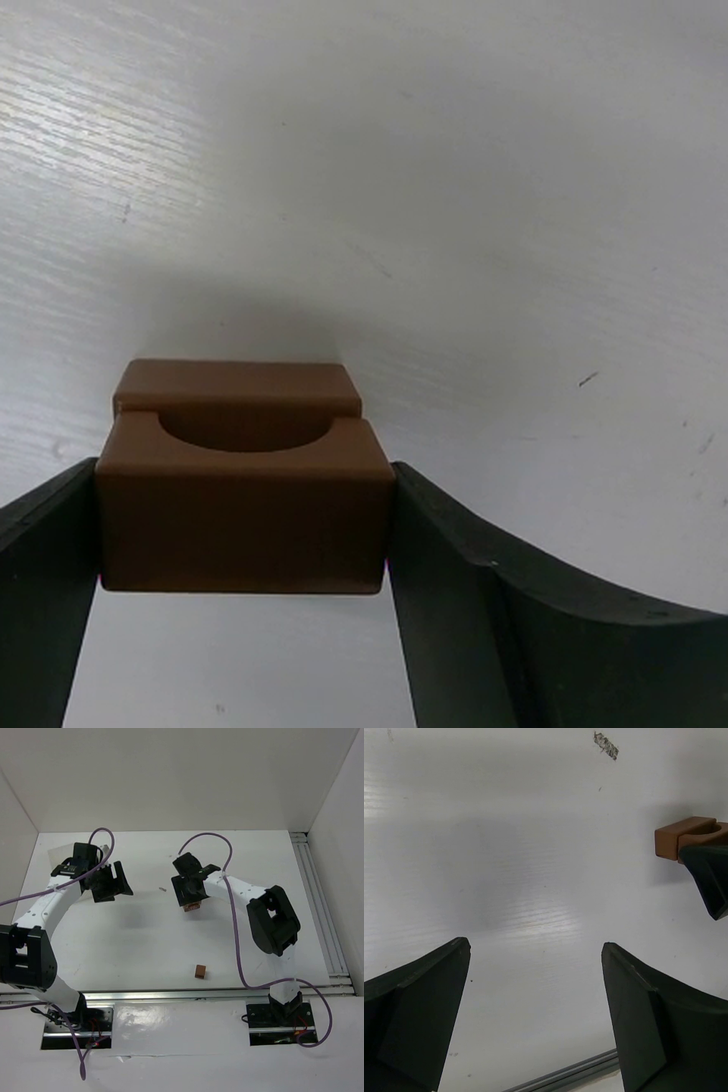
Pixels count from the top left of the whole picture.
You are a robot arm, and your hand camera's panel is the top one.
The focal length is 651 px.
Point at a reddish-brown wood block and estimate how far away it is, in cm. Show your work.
Location: (245, 514)
Endpoints: (96, 475), (393, 478)
Size in the image = sqrt((393 - 96)**2 + (478 - 475)**2) = 297 px
Physical size ~ 5.7 cm
Depth = focal length * physical size / size in the image = 651 * 5.7 / 297 = 12.5 cm
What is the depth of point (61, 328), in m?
0.17
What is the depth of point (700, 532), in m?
0.21
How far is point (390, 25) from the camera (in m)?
0.15
